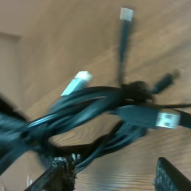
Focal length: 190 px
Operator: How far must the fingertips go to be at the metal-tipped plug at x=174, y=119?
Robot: ~5.6cm.
